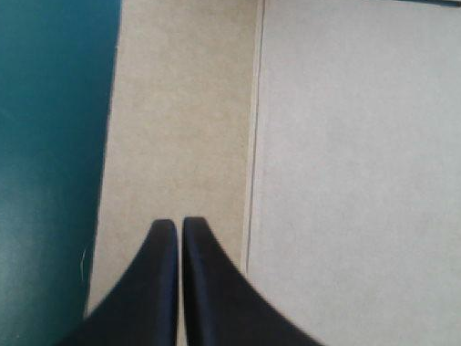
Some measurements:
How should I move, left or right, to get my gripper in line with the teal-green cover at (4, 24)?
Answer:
left
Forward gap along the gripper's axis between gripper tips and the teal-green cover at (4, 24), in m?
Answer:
0.172 m
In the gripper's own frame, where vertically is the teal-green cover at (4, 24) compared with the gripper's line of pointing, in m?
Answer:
0.038 m up
